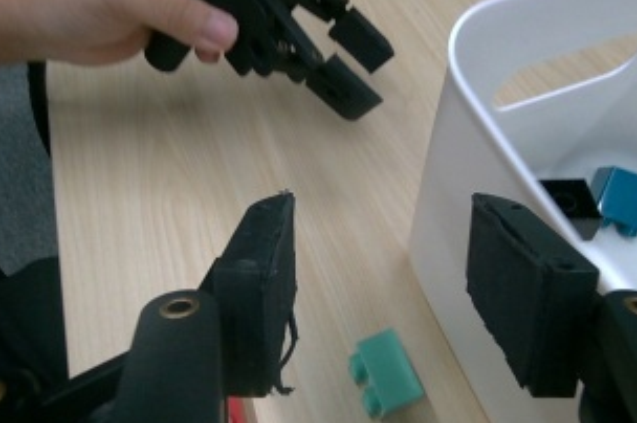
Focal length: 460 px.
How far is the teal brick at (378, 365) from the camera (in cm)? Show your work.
Actual size ≈ 3.2 cm
Endpoints: (366, 337), (398, 408)
Size in the image = √((398 − 366)² + (408 − 337)²) = 78 px
Distance from the camera = focal length × actual size / size in the image = 460 × 3.2 / 78 = 18.9 cm
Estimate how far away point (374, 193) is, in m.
0.288
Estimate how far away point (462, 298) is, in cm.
19.2
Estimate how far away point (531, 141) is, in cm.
24.2
